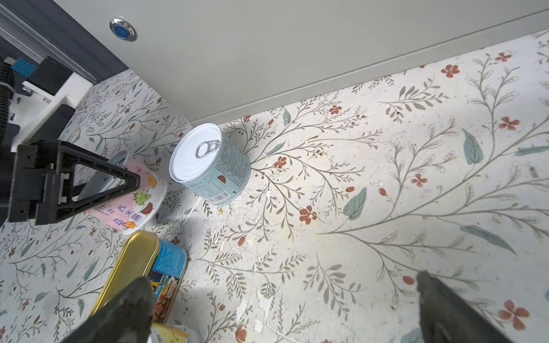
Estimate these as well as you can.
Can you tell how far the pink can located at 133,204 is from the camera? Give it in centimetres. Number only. 32.0
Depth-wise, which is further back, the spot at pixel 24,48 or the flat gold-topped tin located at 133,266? spot at pixel 24,48
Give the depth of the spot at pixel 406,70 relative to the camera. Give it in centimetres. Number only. 29.5
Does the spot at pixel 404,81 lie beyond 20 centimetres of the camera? Yes
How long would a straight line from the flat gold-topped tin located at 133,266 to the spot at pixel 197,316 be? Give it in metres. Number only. 0.082
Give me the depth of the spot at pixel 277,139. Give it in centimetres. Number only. 34.9
